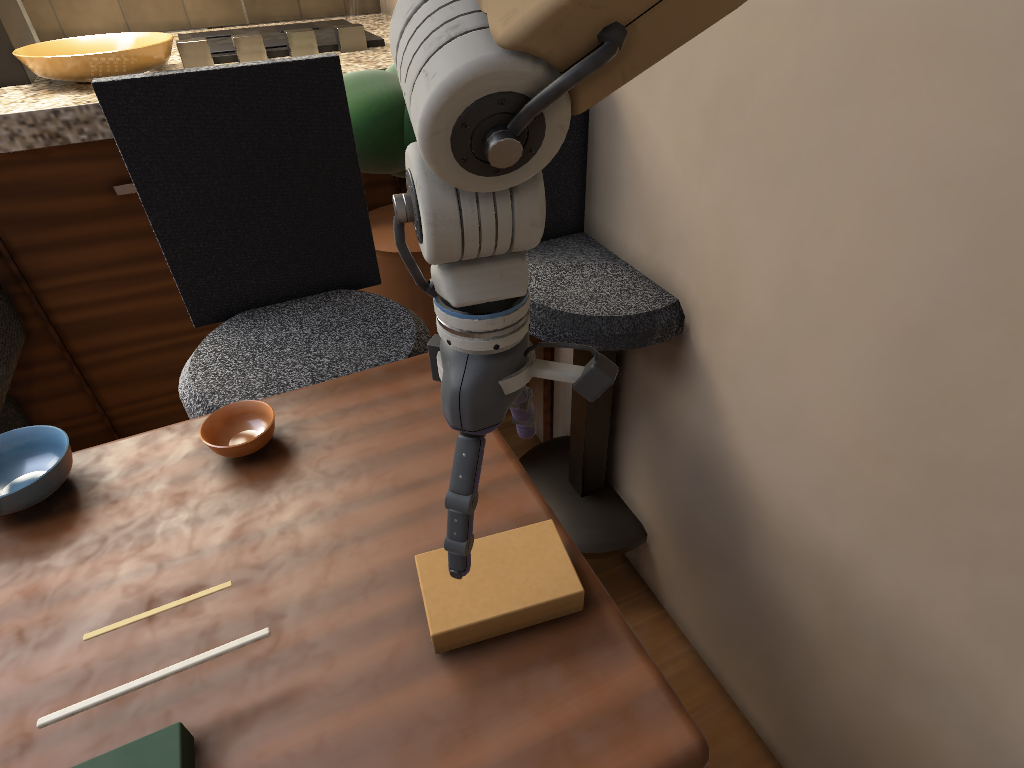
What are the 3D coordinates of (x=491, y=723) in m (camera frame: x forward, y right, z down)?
(0.443, -0.015, 0.252)

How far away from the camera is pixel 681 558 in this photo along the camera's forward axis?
116.3 cm

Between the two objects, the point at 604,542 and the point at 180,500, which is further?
the point at 604,542

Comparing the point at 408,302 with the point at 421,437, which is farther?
the point at 408,302

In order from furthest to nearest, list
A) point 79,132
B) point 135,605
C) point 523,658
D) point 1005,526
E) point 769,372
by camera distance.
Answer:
point 79,132 → point 769,372 → point 1005,526 → point 135,605 → point 523,658

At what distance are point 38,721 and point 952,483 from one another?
2.685ft

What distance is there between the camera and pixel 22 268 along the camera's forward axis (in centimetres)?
120.7

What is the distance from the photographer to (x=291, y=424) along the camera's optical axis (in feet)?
2.346

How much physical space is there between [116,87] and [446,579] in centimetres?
71.5

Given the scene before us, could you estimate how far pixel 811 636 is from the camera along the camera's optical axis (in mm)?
877

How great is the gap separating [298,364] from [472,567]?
0.450 m

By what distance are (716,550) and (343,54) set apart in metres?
1.299

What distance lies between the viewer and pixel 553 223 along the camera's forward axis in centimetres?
110.6

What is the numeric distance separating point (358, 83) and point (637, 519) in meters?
1.004

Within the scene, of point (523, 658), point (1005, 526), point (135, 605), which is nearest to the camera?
point (523, 658)

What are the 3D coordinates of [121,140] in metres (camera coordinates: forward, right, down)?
(0.760, -0.498, -0.310)

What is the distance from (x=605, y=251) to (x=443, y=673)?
0.796 meters

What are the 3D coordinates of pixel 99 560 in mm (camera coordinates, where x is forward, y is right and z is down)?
(569, -394, 168)

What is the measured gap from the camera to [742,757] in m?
1.062

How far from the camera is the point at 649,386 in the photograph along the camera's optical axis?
1.089 meters

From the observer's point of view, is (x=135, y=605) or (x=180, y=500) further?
(x=180, y=500)

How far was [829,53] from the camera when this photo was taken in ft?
1.958

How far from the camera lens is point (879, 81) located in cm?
56.0
